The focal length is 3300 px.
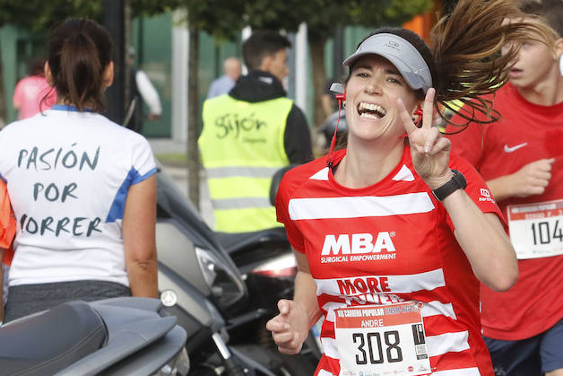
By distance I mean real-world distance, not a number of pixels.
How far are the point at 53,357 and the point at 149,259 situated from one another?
1.86 meters

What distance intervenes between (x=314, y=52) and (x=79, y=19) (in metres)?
45.2

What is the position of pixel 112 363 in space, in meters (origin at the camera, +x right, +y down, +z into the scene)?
(-0.48, 0.50, 9.37)

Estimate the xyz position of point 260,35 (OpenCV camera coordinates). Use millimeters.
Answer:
(-115, -837, 18168)

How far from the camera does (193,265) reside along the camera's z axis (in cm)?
1359

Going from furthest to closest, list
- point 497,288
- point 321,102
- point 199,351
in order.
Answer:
point 321,102 → point 199,351 → point 497,288

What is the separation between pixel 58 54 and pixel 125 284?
0.81 m

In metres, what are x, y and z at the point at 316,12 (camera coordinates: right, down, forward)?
(0.45, -2.25, 42.36)

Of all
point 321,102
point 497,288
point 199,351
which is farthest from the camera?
point 321,102

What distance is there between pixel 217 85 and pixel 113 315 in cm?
3061

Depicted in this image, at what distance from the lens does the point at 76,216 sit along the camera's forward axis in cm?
1095

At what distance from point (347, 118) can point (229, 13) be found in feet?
109

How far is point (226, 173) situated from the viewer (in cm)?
1686

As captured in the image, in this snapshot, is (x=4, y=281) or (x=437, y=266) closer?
(x=437, y=266)

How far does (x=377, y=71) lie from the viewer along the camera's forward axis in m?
7.42

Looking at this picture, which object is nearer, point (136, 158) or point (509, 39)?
point (509, 39)

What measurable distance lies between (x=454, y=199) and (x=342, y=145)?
116 centimetres

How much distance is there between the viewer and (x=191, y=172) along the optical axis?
131 feet

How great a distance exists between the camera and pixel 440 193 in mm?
7274

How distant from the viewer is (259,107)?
16720mm

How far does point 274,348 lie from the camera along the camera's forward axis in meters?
14.7

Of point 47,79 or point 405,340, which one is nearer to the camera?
point 405,340

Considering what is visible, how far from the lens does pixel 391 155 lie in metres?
7.55
